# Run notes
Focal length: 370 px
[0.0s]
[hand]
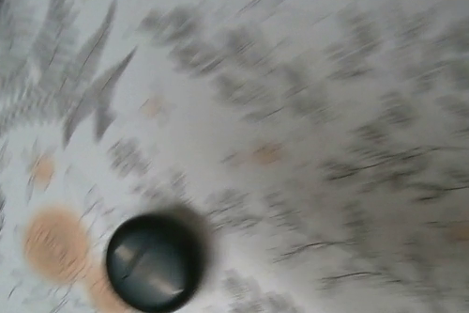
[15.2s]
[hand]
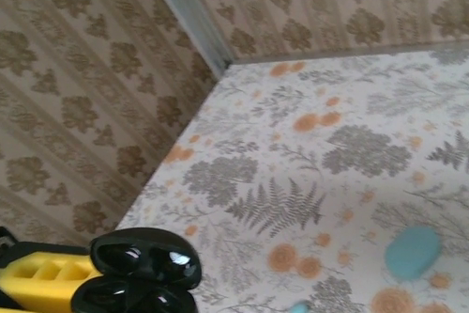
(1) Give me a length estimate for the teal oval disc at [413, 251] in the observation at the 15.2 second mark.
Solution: 6.2 cm.
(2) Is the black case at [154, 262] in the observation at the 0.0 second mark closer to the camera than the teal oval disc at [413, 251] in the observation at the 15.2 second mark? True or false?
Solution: True.
